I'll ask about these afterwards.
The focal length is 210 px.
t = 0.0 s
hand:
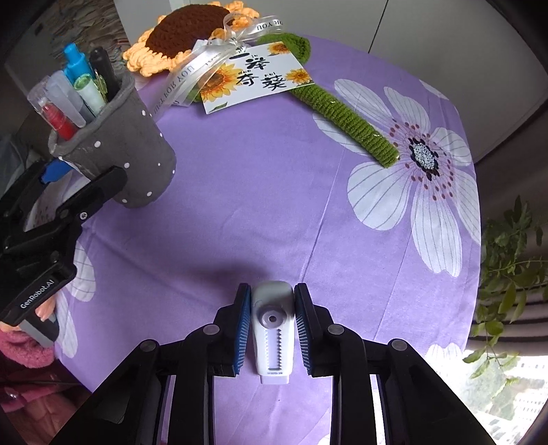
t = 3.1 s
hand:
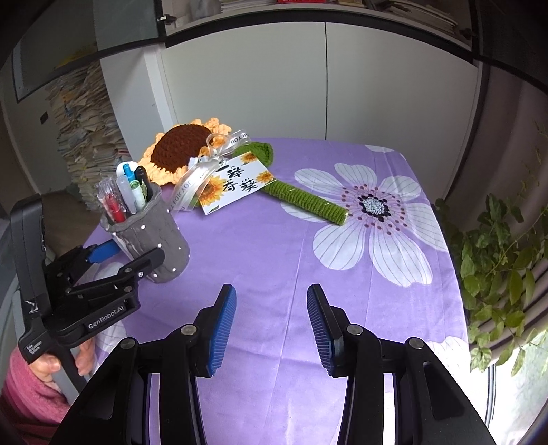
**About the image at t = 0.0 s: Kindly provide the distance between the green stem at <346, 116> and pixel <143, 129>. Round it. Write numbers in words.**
Seventeen centimetres.

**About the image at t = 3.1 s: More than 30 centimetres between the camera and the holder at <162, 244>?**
No.

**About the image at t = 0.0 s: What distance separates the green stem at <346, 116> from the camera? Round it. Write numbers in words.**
Eighteen centimetres.

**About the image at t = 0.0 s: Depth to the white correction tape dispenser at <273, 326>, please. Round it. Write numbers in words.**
Eleven centimetres.

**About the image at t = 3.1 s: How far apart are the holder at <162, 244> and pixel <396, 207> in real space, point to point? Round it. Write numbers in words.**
Thirty-two centimetres.

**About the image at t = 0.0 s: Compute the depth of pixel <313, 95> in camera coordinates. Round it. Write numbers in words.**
Eighteen centimetres.

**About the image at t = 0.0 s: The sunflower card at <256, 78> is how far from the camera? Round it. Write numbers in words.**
Eighteen centimetres.

